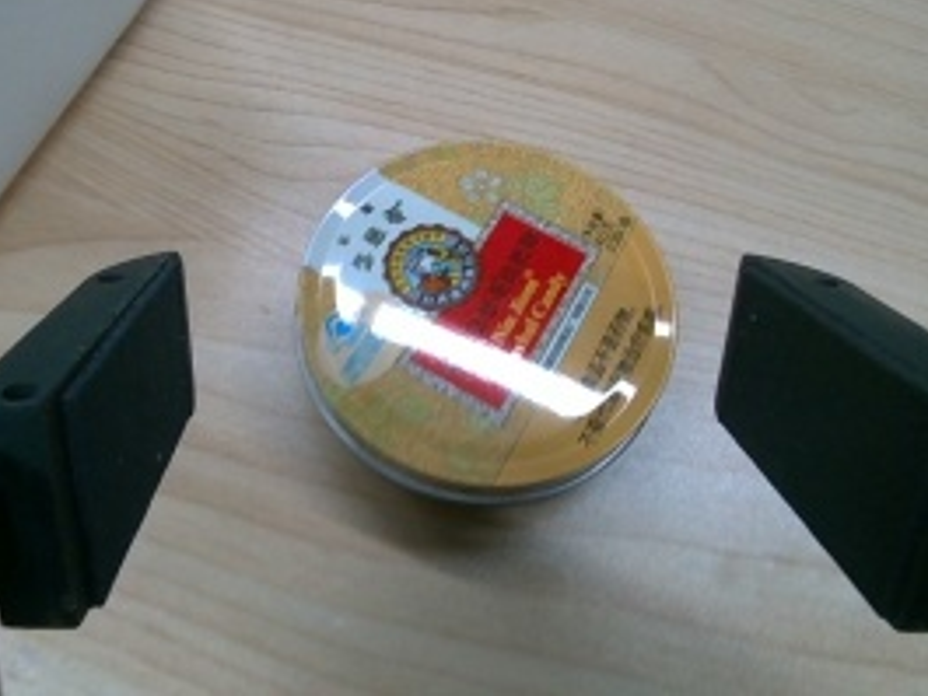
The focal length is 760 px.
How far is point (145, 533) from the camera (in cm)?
14.2
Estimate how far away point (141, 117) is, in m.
0.185
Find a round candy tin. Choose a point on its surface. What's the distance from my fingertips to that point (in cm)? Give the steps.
Where the fingertips would meet: at (454, 320), depth ≈ 11.2 cm
Round candy tin: at (485, 295), depth ≈ 13.8 cm
Forward = object depth - fingertip depth = 13.8 - 11.2 = 2.6 cm
Right of the fingertips ≈ 0.8 cm
Down from the fingertips ≈ -0.3 cm
Straight-line distance = √(forward² + right² + down²) = √(2.6² + 0.8² + (-0.3)²) = 2.7 cm
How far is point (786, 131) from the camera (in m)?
0.187
